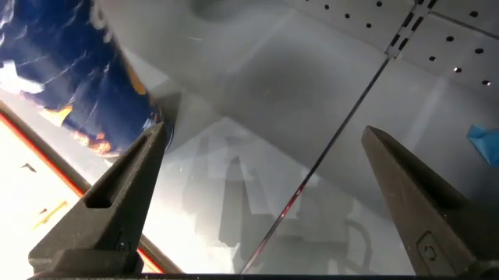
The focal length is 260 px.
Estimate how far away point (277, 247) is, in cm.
20.8
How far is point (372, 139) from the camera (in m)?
0.108
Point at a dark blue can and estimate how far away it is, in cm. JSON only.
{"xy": [66, 69], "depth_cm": 12.4}
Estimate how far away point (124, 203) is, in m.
0.077
